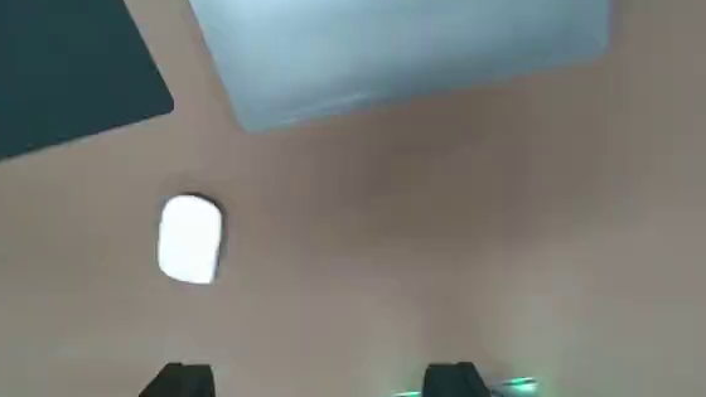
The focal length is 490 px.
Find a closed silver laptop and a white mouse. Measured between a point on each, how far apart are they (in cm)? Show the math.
Closed silver laptop: at (390, 6), depth ≈ 36.3 cm
White mouse: at (190, 237), depth ≈ 48.8 cm
Offset in the image plane ≈ 26.0 cm
Depth offset = 48.8 - 36.3 = 12.5 cm
Total distance = sqrt(offset in the image plane^2 + depth offset^2) = sqrt(26.0^2 + 12.5^2) = 28.8 cm
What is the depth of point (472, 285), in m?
0.520
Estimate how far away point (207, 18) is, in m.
0.376
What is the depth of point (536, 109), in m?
0.409
